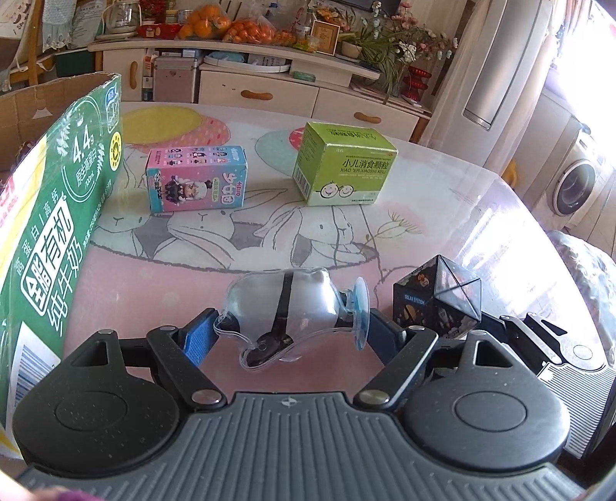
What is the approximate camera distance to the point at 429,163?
0.427 metres

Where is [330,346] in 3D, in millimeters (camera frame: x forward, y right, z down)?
(179, 24, 66)

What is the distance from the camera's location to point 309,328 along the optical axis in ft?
0.404

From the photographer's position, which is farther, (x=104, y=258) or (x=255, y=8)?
(x=255, y=8)

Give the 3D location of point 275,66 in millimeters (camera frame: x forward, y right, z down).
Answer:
(1076, -78, -778)

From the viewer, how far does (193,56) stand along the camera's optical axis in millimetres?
969

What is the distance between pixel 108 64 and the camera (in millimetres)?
920

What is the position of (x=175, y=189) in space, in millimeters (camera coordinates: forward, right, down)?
(214, -95, -45)

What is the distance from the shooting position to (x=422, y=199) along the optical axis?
1.107 feet

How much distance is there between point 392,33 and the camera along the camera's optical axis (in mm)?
1066

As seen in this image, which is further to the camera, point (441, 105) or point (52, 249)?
point (441, 105)

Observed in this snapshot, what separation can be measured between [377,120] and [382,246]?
3.870 feet

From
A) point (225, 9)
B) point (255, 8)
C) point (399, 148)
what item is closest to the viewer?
point (399, 148)

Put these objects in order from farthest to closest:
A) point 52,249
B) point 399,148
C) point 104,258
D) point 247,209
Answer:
point 399,148 → point 247,209 → point 104,258 → point 52,249

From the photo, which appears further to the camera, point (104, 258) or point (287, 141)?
point (287, 141)

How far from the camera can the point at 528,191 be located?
1364mm

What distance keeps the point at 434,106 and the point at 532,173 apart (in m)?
0.854

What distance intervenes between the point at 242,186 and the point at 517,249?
15.20 inches

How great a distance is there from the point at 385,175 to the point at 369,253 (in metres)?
0.086

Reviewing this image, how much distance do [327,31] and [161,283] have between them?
1.361 metres

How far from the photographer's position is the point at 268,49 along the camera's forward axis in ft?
3.231

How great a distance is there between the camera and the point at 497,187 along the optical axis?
18.12 inches

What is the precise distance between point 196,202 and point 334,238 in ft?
0.403
